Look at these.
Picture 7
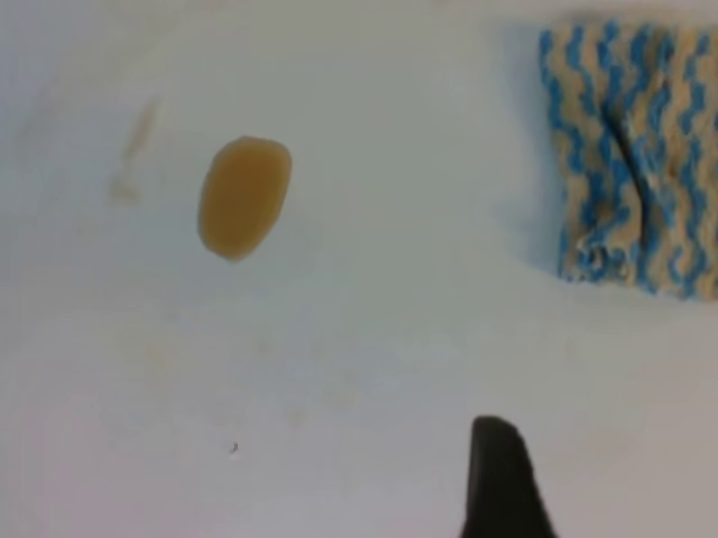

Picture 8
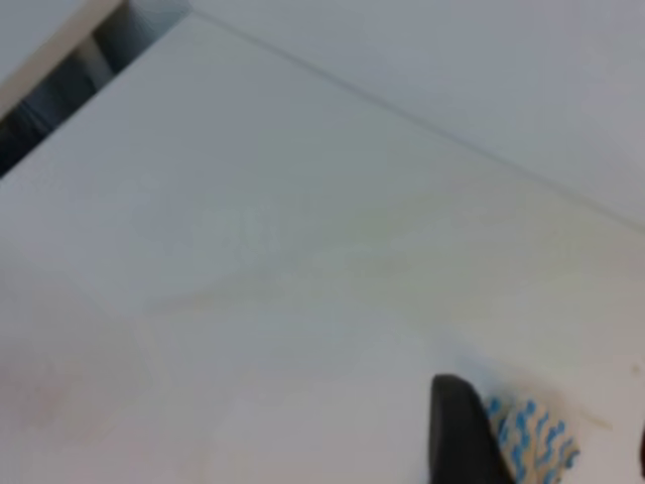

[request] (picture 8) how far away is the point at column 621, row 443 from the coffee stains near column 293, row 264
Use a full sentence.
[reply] The point at column 621, row 443 lies at a distance from the coffee stains near column 293, row 264 of about 27.0 cm.
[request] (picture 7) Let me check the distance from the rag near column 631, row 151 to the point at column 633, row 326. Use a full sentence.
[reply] The Euclidean distance from the rag near column 631, row 151 to the point at column 633, row 326 measures 7.3 cm.
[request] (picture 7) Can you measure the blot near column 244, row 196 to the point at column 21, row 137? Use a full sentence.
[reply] distance from the blot near column 244, row 196 to the point at column 21, row 137 is roughly 15.3 cm
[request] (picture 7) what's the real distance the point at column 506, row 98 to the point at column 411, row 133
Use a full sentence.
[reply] The point at column 411, row 133 lies at a distance from the point at column 506, row 98 of about 4.6 cm.
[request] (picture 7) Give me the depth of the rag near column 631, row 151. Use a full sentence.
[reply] Seen from the camera, the rag near column 631, row 151 lies at a depth of 28.6 cm.
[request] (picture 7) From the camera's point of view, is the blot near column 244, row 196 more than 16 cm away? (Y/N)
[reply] Y
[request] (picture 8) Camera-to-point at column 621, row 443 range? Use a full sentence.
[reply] The camera sees the point at column 621, row 443 at a depth of 42.2 cm.
